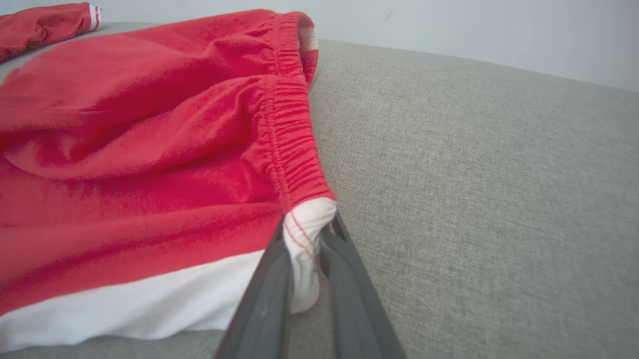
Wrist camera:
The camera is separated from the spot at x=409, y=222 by 12.0 cm.
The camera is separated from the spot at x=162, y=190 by 12.6 cm.
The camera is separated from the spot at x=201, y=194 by 12.4 cm.
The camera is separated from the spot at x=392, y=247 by 11.3 cm.
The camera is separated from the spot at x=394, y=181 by 13.6 cm.
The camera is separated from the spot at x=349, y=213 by 12.4 cm.
